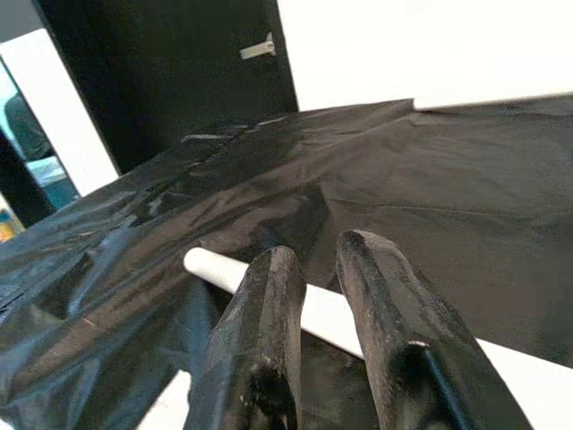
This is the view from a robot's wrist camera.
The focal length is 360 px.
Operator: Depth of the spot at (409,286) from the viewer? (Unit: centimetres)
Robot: 6.9
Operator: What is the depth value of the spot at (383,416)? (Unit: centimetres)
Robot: 7.1
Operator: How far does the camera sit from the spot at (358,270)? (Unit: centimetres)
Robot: 7.9
